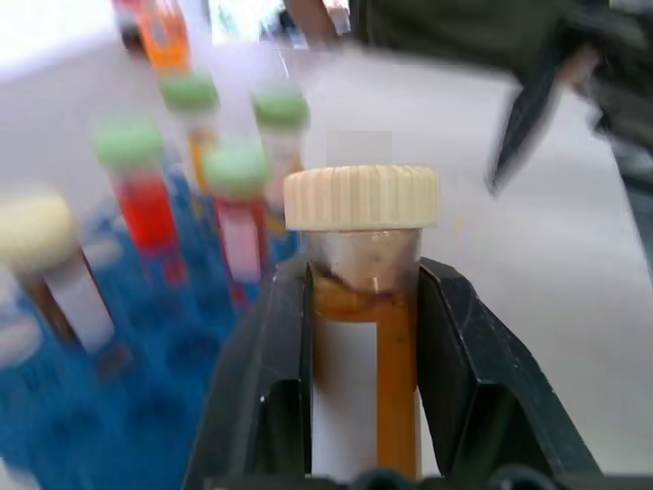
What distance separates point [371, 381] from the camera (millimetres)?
82 millimetres.
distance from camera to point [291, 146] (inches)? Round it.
10 inches.
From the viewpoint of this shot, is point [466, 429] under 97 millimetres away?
Yep.
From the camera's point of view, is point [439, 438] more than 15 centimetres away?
Nope.
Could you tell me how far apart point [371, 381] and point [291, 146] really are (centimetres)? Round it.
21 centimetres.
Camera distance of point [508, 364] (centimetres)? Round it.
6 centimetres.
